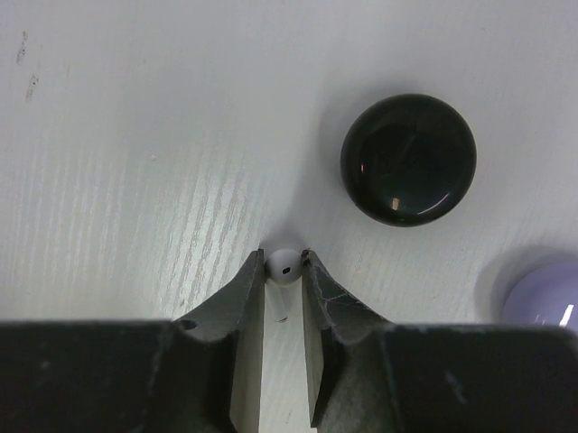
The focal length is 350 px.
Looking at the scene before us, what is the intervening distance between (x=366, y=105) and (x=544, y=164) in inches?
2.96

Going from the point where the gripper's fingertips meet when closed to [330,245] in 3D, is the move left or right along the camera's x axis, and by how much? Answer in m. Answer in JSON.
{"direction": "right", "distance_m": 0.020}

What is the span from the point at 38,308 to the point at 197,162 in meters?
0.102

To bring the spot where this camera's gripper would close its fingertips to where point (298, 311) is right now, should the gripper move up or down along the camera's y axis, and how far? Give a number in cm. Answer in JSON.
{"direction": "down", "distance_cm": 2.4}

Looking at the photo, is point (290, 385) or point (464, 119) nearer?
point (464, 119)

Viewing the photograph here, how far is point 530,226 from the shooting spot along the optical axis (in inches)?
5.64

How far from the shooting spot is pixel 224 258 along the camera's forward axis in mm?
152

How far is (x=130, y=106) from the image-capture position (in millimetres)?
145

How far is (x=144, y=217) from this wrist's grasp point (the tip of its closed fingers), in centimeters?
6.3

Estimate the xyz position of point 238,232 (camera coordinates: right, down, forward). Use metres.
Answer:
(-0.021, 0.006, 0.150)

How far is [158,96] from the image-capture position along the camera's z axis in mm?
143

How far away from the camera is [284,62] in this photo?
13.9cm

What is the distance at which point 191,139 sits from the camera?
14.5 centimetres

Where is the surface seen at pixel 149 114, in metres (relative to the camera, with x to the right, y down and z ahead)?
(-0.058, -0.043, 0.145)

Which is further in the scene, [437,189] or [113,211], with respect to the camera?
[113,211]

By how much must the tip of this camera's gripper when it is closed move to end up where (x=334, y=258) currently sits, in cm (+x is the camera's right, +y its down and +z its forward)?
(2.1, 0.0, 0.0)

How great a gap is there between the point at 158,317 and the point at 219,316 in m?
0.092

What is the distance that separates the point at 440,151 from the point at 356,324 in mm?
80

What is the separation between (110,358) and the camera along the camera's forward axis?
0.032 meters

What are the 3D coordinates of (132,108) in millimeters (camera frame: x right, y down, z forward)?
(-65, -45, 145)

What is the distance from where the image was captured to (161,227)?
5.98 inches

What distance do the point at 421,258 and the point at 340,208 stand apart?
4.0 centimetres

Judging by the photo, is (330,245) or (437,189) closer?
(437,189)

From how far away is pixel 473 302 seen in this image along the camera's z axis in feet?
0.490

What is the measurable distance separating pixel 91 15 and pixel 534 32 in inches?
6.80
